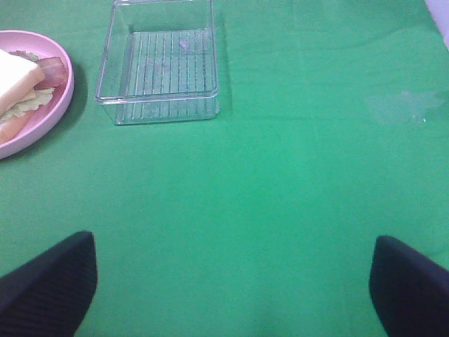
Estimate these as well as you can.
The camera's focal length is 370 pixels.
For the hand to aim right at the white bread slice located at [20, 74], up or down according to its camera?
up
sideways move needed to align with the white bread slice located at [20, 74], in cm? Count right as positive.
-24.3
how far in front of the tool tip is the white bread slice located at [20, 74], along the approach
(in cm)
34.5
